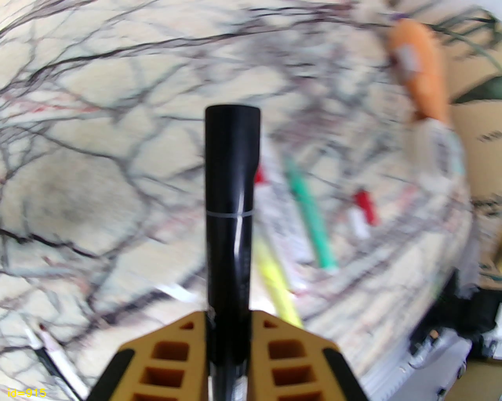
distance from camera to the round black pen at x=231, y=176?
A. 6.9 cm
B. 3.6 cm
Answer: A
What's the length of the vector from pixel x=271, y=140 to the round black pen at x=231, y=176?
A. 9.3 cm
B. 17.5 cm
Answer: B
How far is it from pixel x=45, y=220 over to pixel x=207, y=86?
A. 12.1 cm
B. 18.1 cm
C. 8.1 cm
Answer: B
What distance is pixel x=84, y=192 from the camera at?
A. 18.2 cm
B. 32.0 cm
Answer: A
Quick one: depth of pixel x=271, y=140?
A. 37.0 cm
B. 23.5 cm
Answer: B
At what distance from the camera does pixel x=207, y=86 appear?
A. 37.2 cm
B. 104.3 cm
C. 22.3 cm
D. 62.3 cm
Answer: C
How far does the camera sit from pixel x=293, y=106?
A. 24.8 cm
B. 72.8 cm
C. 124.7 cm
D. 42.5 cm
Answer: A
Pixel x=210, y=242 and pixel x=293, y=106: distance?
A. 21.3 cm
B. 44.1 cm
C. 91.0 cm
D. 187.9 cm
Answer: A
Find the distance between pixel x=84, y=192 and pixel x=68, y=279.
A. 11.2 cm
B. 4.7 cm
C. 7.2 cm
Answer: C
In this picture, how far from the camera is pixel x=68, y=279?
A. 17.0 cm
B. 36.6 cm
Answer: A
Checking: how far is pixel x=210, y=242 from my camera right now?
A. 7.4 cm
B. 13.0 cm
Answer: A
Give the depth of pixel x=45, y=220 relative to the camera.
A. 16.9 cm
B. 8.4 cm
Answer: A
